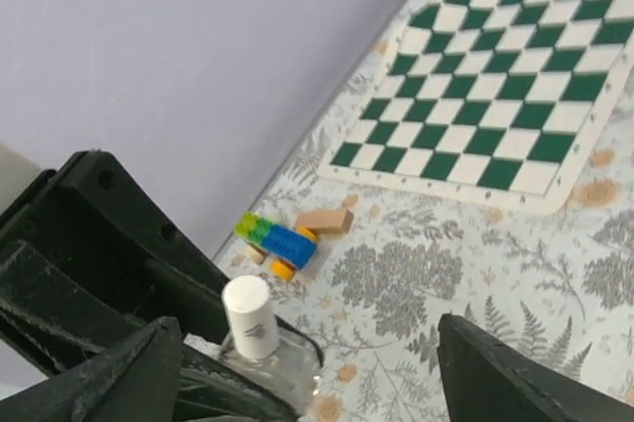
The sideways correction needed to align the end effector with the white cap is 0.8 in to the left.
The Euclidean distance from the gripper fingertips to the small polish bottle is 2.6 in.
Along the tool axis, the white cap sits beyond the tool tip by 1.1 in.
